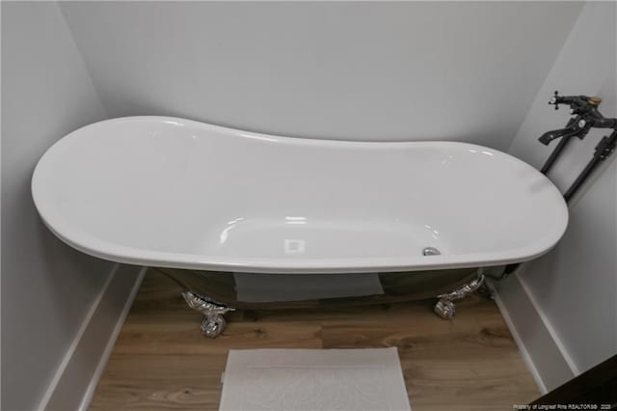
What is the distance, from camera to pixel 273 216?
50.2 inches

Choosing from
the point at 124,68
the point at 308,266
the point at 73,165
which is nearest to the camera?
the point at 308,266

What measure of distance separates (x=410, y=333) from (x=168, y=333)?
2.88 ft

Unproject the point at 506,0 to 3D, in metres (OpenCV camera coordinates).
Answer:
(0.59, -0.61, 0.92)

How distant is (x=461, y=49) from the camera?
1.01m

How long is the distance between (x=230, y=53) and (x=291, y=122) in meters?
0.30

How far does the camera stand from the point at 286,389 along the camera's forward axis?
990 mm

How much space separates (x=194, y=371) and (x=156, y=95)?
0.95 m

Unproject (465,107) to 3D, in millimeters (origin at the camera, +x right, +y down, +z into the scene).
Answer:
(573, -358, 1139)

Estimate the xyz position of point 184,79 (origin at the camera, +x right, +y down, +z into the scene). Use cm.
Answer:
(-42, -42, 105)

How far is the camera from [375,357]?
107 cm

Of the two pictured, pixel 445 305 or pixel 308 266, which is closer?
pixel 308 266

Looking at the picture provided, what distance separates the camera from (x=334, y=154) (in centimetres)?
117

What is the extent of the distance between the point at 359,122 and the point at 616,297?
904 mm

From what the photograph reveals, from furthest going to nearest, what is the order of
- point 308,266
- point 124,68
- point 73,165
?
point 124,68, point 73,165, point 308,266

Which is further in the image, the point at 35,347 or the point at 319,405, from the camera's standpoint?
the point at 319,405

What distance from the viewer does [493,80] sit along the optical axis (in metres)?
1.08

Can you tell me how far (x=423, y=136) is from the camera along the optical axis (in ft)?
3.98

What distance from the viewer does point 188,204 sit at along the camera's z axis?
45.6 inches

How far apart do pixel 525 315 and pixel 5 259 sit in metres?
1.54

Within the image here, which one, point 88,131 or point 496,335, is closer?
point 88,131

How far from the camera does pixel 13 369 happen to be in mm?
735

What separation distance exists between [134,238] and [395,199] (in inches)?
37.6
